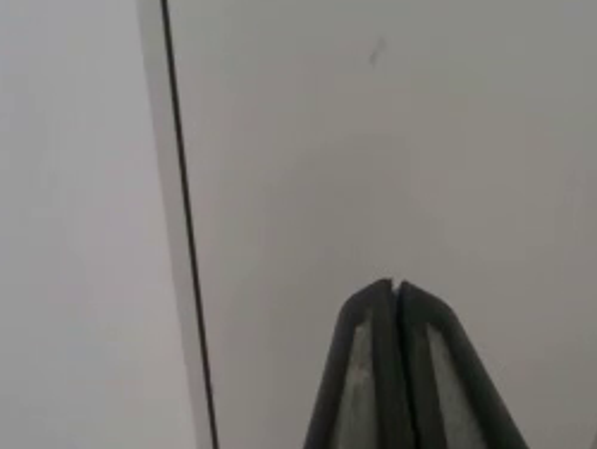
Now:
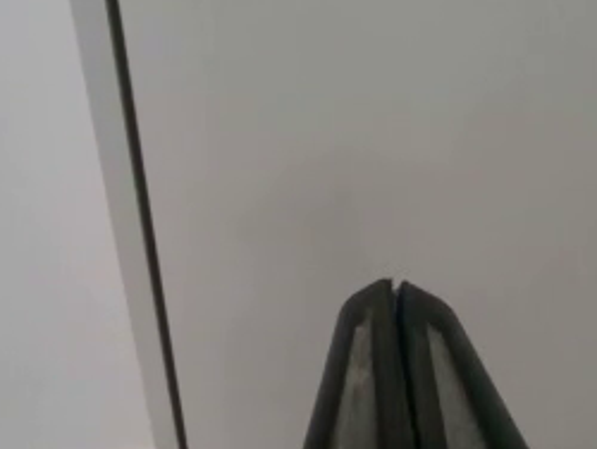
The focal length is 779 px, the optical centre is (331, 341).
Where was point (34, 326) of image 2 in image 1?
[106, 420]
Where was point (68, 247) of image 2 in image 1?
[135, 369]
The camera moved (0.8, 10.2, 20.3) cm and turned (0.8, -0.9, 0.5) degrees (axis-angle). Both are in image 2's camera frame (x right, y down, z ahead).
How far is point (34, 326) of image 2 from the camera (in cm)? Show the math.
Same point in image 1: (106, 420)
Lens distortion: small
Corrected for the turn = (106, 420) rotated by (-0.8, 0.9, -0.5) degrees = (120, 433)
Shift in y = 433 - 326 = 107 px
Pixels from centre = 433 - 341 = 92 px
Depth = (focal length * move down - pixels from centre * move ahead) / shift = (779 * 10.2 - 92 * 20.3) / 107 = (7945.8 - 1867.6) / 107 = 6078.2 / 107 = 56.8 cm
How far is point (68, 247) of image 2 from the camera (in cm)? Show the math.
Same point in image 1: (135, 369)
Lens distortion: small
Corrected for the turn = (135, 369) rotated by (-0.8, 0.9, -0.5) degrees = (148, 381)
Shift in y = 381 - 247 = 134 px
Pixels from centre = 381 - 341 = 40 px
Depth = (focal length * move down - pixels from centre * move ahead) / shift = (779 * 10.2 - 40 * 20.3) / 134 = (7945.8 - 812) / 134 = 7133.8 / 134 = 53.2 cm
